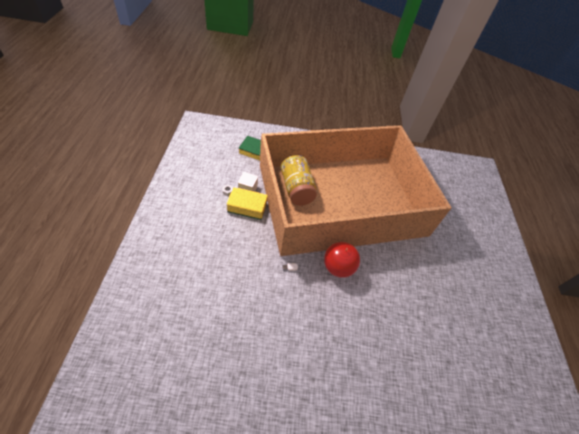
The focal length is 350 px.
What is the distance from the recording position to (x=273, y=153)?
3.136 feet

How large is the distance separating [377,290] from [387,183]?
0.345m

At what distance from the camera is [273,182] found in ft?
2.639

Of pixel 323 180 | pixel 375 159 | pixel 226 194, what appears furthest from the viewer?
pixel 375 159

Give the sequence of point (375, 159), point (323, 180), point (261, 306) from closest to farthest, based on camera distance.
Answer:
1. point (261, 306)
2. point (323, 180)
3. point (375, 159)

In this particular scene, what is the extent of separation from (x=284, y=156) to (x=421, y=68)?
1532 millimetres

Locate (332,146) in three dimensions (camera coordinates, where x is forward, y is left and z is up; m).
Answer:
(0.984, -0.121, 0.198)

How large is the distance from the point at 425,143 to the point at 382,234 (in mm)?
1565

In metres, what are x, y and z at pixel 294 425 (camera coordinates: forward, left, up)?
(0.620, -0.009, -0.371)

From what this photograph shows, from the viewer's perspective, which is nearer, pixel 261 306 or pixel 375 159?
pixel 261 306

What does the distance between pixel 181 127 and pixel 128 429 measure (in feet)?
2.604

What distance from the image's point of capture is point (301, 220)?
0.894 metres

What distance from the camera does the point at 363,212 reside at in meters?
0.932

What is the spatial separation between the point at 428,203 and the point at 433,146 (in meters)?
1.462

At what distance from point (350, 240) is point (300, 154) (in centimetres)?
29.8

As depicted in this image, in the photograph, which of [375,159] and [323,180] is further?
[375,159]

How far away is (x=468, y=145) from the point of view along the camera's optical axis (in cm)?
222.1

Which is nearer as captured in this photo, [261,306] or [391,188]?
[261,306]

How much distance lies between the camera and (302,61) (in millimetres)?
2619

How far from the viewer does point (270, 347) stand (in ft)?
2.287

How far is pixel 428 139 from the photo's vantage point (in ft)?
7.256

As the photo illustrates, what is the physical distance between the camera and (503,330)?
0.772m

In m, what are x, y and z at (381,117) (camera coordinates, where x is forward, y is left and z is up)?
(2.298, -0.606, 0.654)
